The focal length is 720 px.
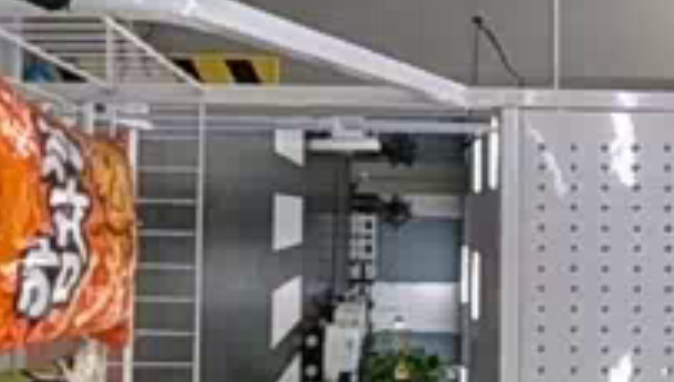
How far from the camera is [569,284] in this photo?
568mm

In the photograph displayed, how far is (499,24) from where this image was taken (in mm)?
2149

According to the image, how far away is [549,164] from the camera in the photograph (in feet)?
1.876

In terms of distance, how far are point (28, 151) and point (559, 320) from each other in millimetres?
406

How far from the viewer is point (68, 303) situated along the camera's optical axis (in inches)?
17.66

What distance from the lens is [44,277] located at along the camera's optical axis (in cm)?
42.1

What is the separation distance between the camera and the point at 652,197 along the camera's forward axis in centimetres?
56.7

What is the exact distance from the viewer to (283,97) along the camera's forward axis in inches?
23.32

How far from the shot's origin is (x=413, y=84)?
1.673ft

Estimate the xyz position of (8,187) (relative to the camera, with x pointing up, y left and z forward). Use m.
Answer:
(0.002, 0.176, 0.389)

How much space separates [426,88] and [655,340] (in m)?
0.275

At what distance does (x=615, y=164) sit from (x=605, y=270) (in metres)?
0.086

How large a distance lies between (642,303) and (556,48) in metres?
1.649

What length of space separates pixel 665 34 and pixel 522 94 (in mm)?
1768

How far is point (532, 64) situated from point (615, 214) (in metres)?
1.657

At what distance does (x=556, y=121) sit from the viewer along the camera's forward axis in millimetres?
574

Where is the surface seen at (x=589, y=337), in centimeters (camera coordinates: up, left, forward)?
(-11.7, -20.2, 56.8)

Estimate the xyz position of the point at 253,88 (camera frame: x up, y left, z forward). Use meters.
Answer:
(0.084, 0.067, 0.589)
